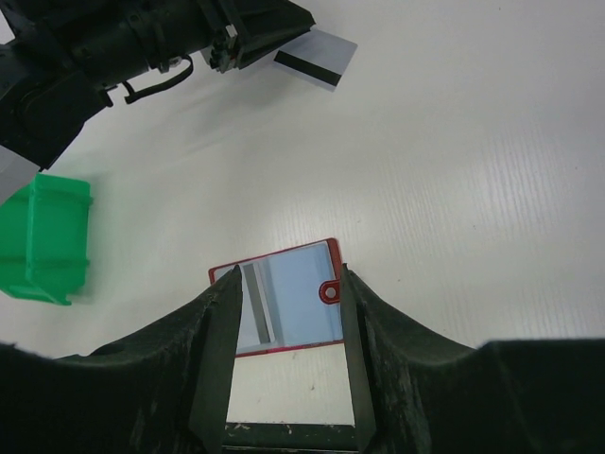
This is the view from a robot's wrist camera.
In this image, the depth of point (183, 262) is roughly 449 mm.
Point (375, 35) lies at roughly 372 mm from the camera.
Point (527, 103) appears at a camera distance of 316 mm.
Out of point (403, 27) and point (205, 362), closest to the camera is point (205, 362).
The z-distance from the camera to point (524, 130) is 316 mm.
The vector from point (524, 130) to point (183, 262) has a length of 382 mm.
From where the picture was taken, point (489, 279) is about 320 mm away.
